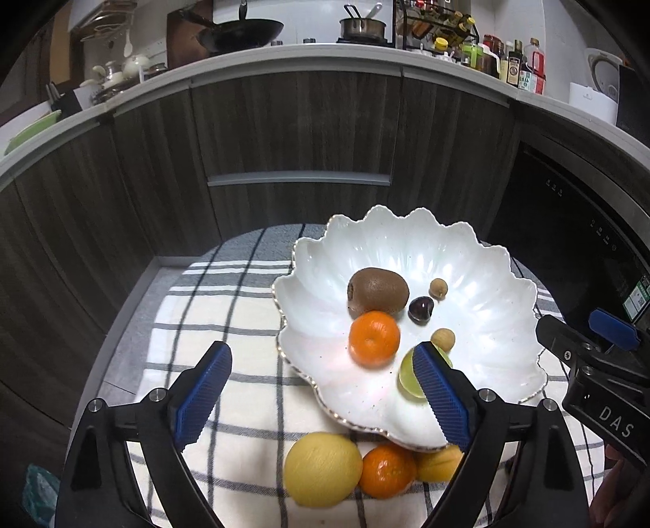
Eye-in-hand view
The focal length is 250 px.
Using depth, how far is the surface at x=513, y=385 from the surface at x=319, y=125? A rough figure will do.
~70 cm
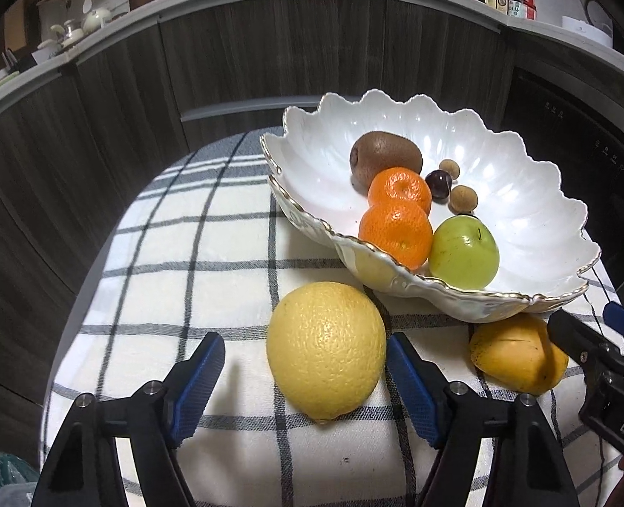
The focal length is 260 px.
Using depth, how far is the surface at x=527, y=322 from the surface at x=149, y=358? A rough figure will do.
~23 cm
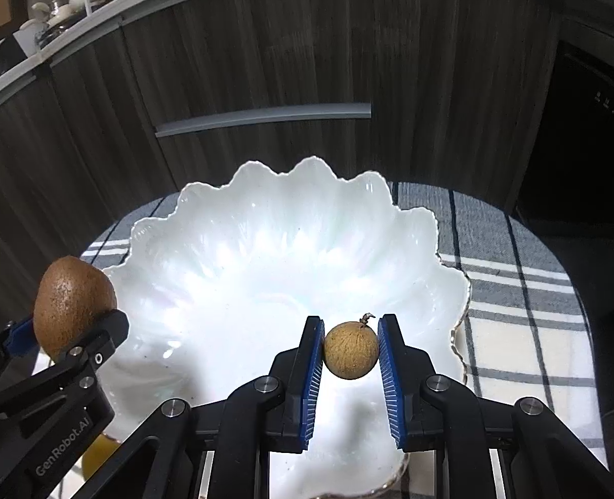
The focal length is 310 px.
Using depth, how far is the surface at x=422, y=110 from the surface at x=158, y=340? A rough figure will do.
~66 cm
